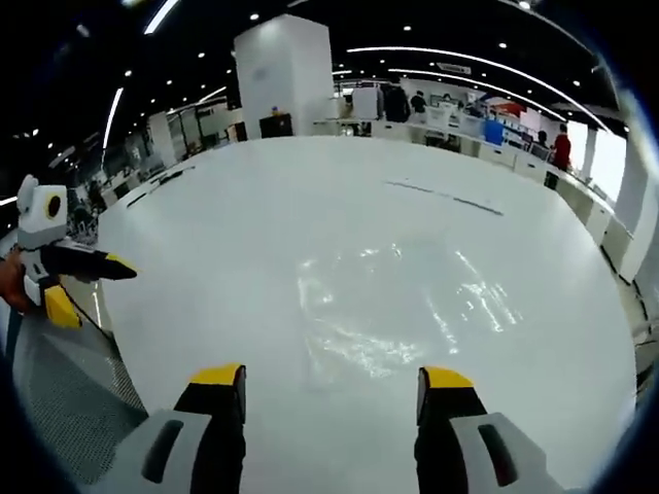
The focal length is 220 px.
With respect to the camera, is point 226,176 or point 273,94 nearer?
point 226,176

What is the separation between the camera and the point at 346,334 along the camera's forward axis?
189 mm

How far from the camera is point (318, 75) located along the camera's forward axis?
200.2 cm

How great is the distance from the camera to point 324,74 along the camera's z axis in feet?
6.77

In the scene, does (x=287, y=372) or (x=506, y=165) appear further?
(x=506, y=165)

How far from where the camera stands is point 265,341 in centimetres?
18.7

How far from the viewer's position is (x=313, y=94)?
2.08 m

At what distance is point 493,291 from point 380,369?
17.1 cm

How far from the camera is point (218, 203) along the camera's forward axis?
442 mm

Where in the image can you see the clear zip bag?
[396, 304]

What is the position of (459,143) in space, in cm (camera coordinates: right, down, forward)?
(247.1, -227.2, 318.9)

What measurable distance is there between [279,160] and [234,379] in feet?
2.43

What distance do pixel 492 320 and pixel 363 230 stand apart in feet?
0.70

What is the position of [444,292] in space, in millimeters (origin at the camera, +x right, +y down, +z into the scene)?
(125, 35, 216)

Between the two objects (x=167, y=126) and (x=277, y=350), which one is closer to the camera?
(x=277, y=350)

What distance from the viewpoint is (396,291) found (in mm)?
223

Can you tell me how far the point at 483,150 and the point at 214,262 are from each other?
7.923 ft

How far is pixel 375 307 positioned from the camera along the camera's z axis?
0.691ft
